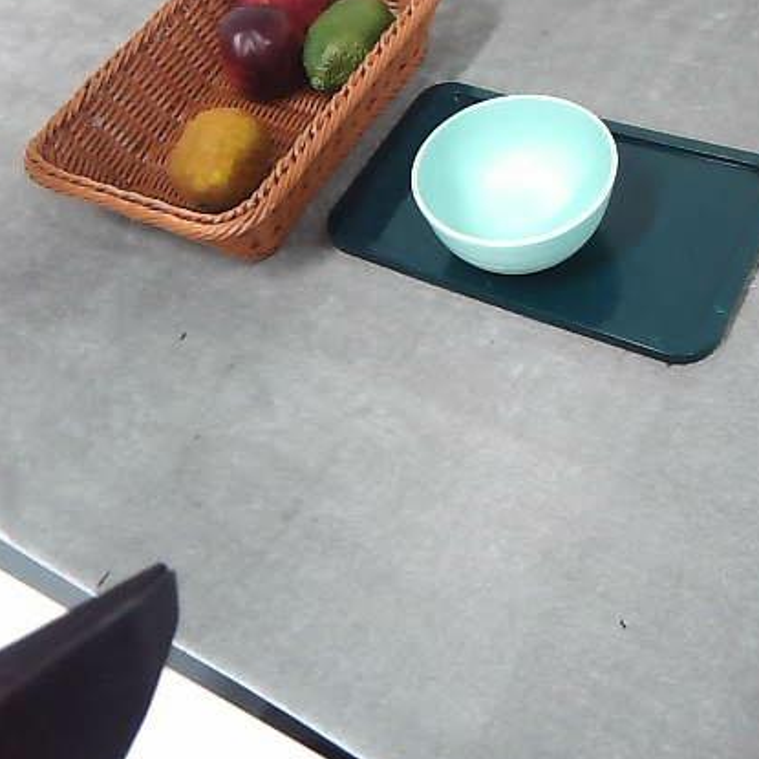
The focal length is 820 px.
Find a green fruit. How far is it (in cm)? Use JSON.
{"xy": [341, 37], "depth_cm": 56.2}
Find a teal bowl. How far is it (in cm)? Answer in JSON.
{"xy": [514, 174], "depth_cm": 52.7}
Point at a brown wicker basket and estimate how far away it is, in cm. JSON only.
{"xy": [105, 145], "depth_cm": 57.7}
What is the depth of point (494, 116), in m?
0.513
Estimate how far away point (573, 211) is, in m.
0.505
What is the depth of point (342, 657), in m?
0.402
